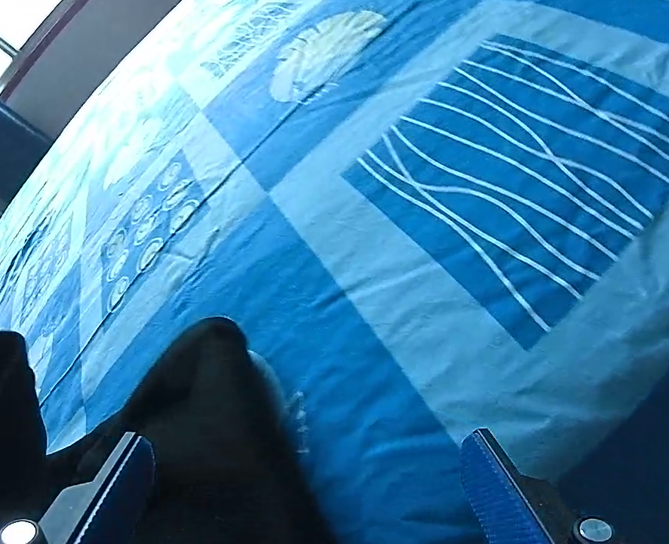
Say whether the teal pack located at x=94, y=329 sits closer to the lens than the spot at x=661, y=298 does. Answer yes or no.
can't see any teal pack
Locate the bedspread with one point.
x=529, y=185
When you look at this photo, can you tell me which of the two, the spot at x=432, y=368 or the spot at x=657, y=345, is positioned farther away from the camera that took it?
the spot at x=432, y=368
